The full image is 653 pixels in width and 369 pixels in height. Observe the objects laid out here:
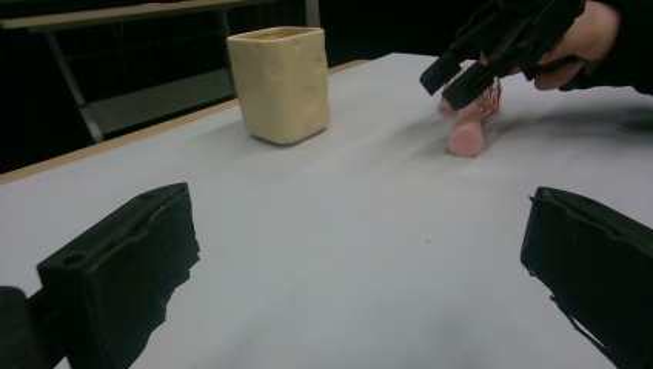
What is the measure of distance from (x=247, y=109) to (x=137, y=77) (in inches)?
61.30

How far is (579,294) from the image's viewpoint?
71mm

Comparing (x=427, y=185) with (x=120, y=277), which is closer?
(x=120, y=277)

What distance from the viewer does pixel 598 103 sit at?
41.1cm

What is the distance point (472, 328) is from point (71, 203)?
0.34 metres

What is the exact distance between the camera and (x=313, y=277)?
208mm

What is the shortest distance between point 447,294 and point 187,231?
0.509ft

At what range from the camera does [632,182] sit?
26.8 centimetres

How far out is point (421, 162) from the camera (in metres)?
0.32

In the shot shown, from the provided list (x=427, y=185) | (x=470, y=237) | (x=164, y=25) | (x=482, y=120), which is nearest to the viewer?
(x=470, y=237)

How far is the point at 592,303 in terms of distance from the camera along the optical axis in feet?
0.22

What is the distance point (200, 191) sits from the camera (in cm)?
30.7

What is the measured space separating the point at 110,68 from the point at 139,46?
168 mm

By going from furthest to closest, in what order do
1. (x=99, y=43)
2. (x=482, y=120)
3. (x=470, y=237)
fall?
(x=99, y=43)
(x=482, y=120)
(x=470, y=237)

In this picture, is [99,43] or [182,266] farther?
[99,43]

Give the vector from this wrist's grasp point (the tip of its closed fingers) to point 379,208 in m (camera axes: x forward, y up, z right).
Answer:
(0.150, -0.011, 0.032)

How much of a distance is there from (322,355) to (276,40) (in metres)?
0.27

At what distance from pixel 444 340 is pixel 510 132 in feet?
0.90

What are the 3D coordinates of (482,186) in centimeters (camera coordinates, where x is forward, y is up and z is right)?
(27.9, -0.2, 13.0)

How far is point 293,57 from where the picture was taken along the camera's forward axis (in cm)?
32.8

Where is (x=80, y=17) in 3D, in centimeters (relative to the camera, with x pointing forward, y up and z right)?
(120.7, 61.0, -89.5)

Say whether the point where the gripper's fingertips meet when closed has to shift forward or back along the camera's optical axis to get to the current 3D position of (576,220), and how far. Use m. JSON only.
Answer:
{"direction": "back", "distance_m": 0.043}

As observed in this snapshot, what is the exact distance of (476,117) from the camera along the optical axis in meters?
0.34

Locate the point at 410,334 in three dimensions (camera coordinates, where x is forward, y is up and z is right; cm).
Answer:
(17.0, -7.7, 4.3)

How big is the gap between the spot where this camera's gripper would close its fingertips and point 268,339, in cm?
10.3

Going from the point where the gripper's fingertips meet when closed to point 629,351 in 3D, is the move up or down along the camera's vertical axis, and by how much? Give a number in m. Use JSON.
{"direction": "down", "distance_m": 0.024}

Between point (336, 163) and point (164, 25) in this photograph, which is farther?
point (164, 25)
